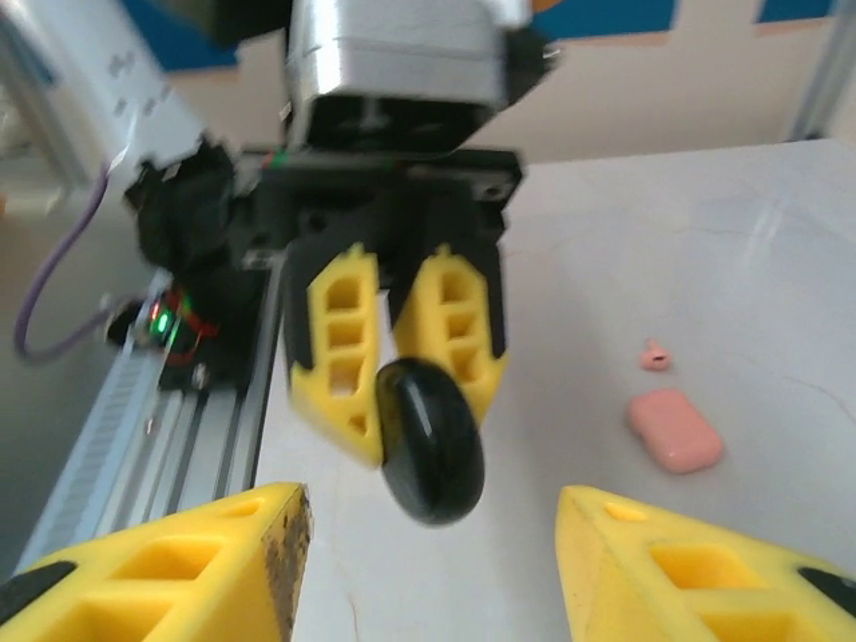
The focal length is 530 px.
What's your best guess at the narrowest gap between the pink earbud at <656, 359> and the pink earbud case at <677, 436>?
Around 37 millimetres
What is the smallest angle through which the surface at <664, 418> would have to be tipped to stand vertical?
Around 89 degrees
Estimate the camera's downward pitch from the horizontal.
Around 42 degrees
